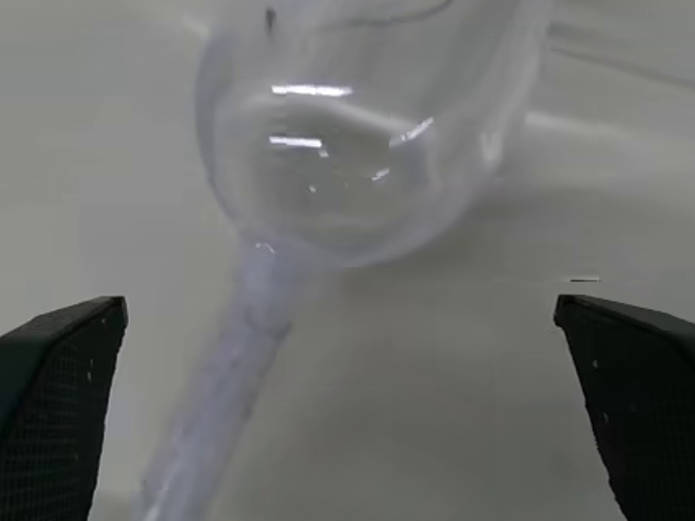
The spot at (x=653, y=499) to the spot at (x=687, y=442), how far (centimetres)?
1.0 centimetres.
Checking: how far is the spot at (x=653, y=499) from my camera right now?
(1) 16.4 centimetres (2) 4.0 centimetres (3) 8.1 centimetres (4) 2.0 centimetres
(3)
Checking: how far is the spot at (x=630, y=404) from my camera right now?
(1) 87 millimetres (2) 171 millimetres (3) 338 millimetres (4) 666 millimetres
(1)
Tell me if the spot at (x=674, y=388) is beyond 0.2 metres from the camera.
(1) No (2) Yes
(1)
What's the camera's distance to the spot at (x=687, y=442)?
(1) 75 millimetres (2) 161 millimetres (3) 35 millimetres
(1)
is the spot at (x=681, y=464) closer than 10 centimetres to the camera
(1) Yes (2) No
(1)
